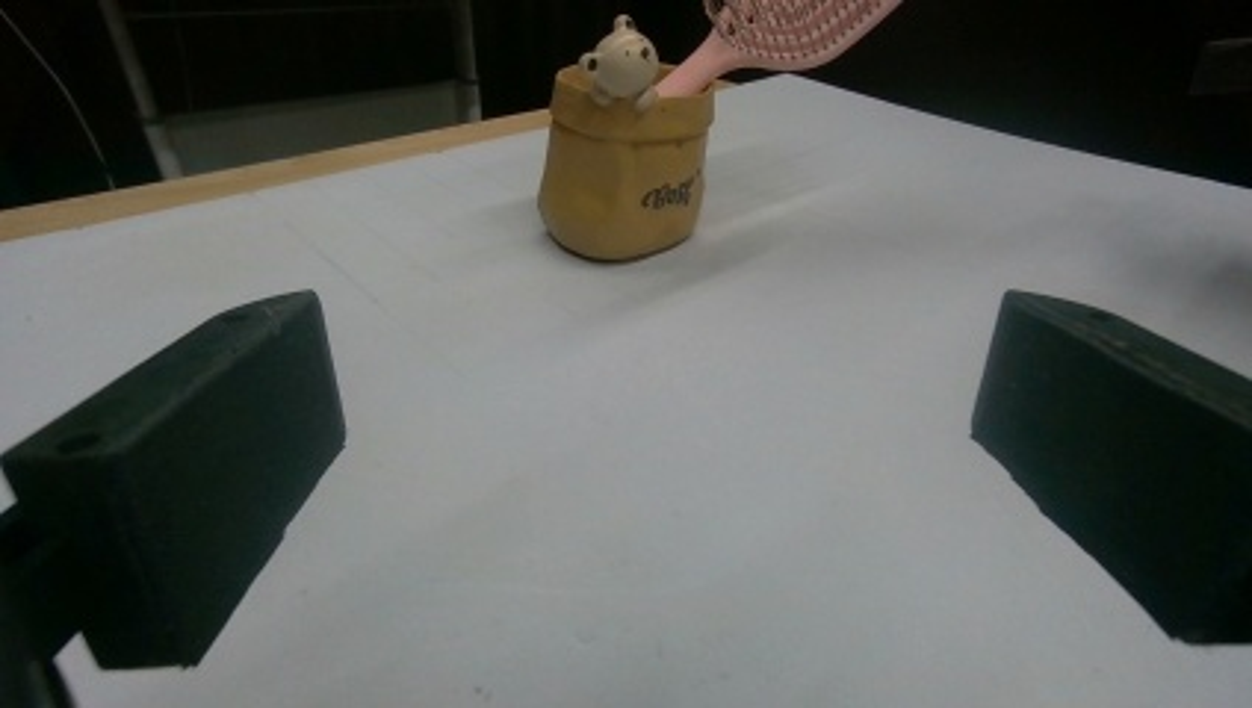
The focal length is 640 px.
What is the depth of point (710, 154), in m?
0.457
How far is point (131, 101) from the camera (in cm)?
132.3
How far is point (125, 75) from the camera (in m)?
1.294
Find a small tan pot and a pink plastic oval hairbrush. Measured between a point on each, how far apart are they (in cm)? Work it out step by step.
Small tan pot: pixel (624, 169), depth ≈ 28.7 cm
Pink plastic oval hairbrush: pixel (781, 36), depth ≈ 28.4 cm
Difference in the image plane ≈ 9.1 cm
Depth difference = 28.7 − 28.4 = 0.3 cm
Distance = √(difference in the image plane² + depth difference²) = √(9.1² + 0.3²) = 9.1 cm
